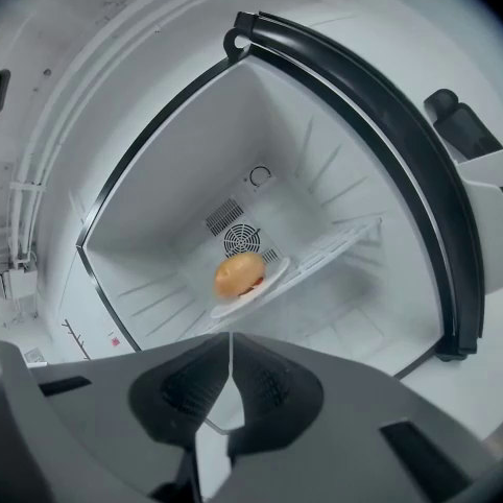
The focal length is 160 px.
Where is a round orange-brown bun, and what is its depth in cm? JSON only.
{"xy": [242, 270], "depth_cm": 23.0}
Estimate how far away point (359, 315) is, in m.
0.24
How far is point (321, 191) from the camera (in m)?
0.23
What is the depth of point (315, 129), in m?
0.13
